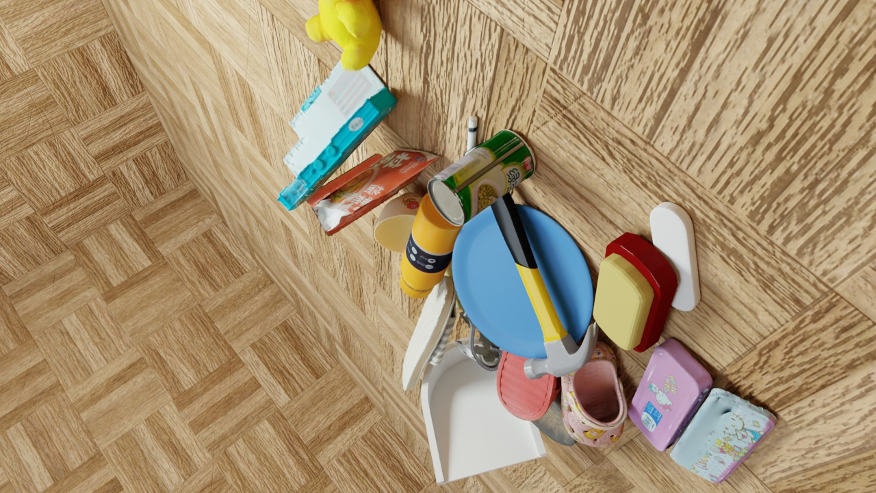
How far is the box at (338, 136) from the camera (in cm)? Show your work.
Opposite edges: (385, 86), (278, 200)
Physical span across the line of sight ≈ 24.3 cm
Span in the image = √((385 - 278)² + (200 - 86)²) = 156 px
Focal length ≈ 630 px
Depth = focal length · physical span / span in the image = 630 · 24.3 / 156 = 98.1 cm
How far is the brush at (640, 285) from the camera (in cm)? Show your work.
Opposite edges: (636, 235), (637, 352)
Physical span across the line of sight ≈ 13.4 cm
Span in the image = √((637 - 636)² + (352 - 235)²) = 117 px
Depth = focal length · physical span / span in the image = 630 · 13.4 / 117 = 72.2 cm
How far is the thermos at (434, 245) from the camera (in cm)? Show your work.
Opposite edges: (431, 198), (402, 290)
Physical span across the line of sight ≈ 15.5 cm
Span in the image = √((431 - 402)² + (290 - 198)²) = 96 px
Depth = focal length · physical span / span in the image = 630 · 15.5 / 96 = 101.7 cm
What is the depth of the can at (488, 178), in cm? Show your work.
Opposite edges: (435, 208), (528, 144)
Physical span across the line of sight ≈ 13.5 cm
Span in the image = √((528 - 435)² + (208 - 144)²) = 113 px
Depth = focal length · physical span / span in the image = 630 · 13.5 / 113 = 75.3 cm
